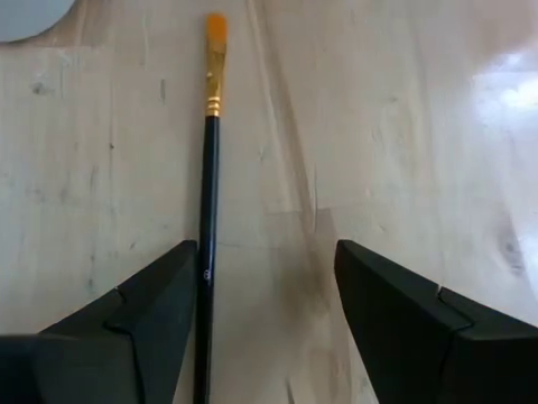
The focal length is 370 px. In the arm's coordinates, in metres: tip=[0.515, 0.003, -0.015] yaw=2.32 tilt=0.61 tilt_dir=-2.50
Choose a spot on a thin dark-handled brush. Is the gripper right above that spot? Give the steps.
Thin dark-handled brush: pixel (214, 21)
Where the gripper would land: (274, 260)
Gap right in the picture ≈ -0.019 m
Gap up in the picture ≈ 0.072 m
Picture right, in the arm's axes = (cos(yaw), sin(yaw)) = (cos(2.32), sin(2.32)) = (-0.681, 0.732)
Picture up, in the arm's axes = (-sin(yaw), cos(yaw)) = (-0.732, -0.681)
Move = gap right · picture right + gap up · picture up = -0.019 · (-0.681, 0.732) + 0.072 · (-0.732, -0.681) = (-0.040, -0.063) m
New position = tip + move = (0.515, 0.003) + (-0.040, -0.063) = (0.475, -0.060) m
Distance to move = √((-0.040)² + (-0.063)²) = 0.075 m
Lined up (within 0.02 m)? 0.075 ≥ 0.02, so no
